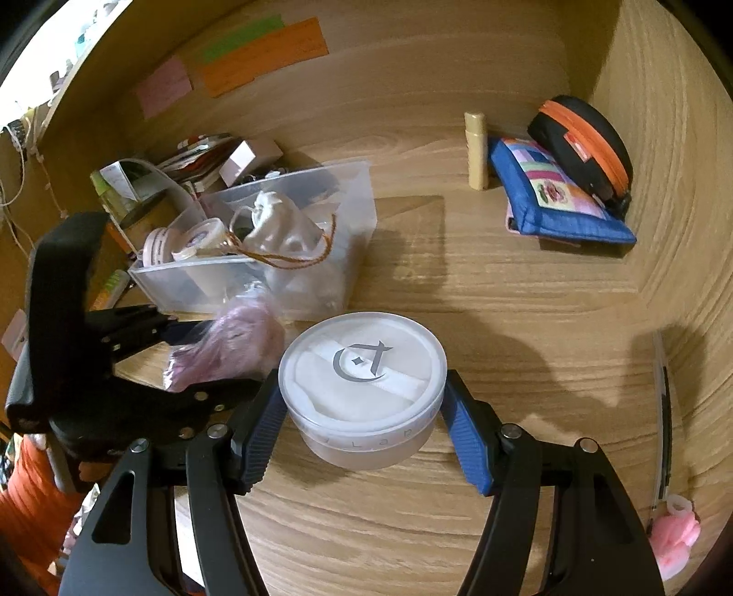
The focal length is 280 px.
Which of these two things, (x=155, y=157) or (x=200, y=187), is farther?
(x=155, y=157)

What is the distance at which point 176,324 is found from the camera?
17.9 cm

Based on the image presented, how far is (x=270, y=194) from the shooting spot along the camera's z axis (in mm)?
206

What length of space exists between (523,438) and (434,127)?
375 millimetres

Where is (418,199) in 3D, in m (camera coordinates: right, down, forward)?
(0.072, -0.131, 0.333)

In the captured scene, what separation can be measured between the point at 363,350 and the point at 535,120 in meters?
0.32

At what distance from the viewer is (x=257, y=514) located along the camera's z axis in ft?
0.42

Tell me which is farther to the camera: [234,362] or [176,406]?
[234,362]

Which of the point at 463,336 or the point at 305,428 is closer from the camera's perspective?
the point at 305,428

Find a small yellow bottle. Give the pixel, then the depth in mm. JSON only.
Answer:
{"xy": [477, 151], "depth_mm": 279}

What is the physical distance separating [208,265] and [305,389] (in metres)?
0.16

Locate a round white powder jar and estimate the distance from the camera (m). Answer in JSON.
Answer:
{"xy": [362, 385], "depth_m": 0.095}

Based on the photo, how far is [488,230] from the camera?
262 millimetres

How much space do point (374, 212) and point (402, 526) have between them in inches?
11.34

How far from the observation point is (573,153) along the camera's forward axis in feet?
0.55

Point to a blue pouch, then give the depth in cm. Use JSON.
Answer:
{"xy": [559, 197], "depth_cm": 18.4}

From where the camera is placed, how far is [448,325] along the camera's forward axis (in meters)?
0.20

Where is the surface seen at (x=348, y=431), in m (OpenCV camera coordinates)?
(-0.004, 0.039, 0.080)

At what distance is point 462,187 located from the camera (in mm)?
332

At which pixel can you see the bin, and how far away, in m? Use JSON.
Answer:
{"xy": [321, 284], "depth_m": 0.193}

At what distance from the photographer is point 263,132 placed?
0.36m
